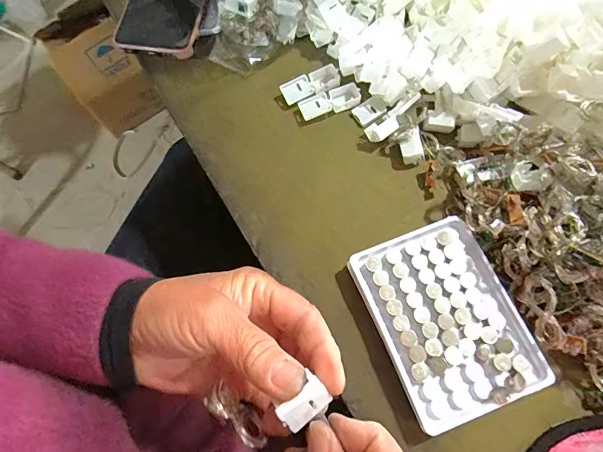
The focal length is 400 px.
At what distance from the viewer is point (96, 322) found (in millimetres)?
229

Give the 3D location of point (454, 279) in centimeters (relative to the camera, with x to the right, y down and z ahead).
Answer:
(11.0, 3.8, 28.9)

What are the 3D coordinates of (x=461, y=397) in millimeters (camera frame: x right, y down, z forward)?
(107, 115, 269)

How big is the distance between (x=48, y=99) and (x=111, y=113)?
21.2 centimetres

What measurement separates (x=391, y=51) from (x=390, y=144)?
8.0cm

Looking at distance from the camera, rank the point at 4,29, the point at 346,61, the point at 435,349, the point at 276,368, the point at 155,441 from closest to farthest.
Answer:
the point at 276,368 < the point at 435,349 < the point at 155,441 < the point at 346,61 < the point at 4,29

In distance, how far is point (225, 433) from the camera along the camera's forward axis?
363mm

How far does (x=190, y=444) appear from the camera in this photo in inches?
13.40

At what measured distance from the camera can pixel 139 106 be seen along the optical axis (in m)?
1.18

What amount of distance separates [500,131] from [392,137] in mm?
83

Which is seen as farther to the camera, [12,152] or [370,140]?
[12,152]

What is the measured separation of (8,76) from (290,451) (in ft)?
5.10

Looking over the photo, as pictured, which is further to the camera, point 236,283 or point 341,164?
point 341,164

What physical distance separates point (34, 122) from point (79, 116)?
0.16m

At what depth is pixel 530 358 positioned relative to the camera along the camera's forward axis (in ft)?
0.89

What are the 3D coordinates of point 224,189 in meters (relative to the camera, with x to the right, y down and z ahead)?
(-0.066, -0.031, 0.347)

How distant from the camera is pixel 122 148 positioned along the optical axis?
121.7cm

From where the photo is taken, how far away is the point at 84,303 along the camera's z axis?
0.766 feet

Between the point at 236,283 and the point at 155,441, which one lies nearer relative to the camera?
the point at 236,283

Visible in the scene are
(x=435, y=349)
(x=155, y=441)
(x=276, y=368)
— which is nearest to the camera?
(x=276, y=368)

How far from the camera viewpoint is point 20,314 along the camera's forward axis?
235 millimetres

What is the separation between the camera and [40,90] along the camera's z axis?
120.7cm

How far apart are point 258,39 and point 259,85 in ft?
0.15
